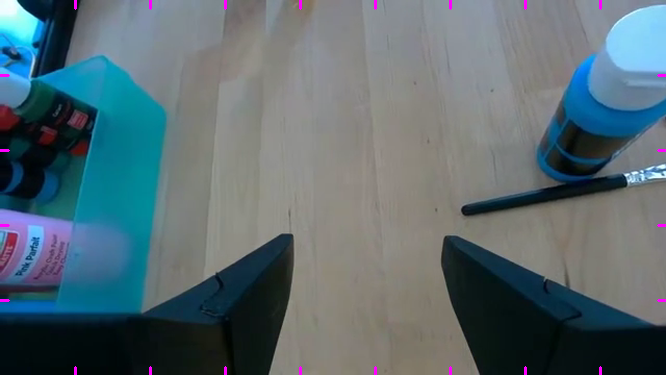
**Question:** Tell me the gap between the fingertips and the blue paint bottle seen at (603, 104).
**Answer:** about 104 mm

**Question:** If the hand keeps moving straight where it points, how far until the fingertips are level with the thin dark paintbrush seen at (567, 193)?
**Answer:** about 77 mm

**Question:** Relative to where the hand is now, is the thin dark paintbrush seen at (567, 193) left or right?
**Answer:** right

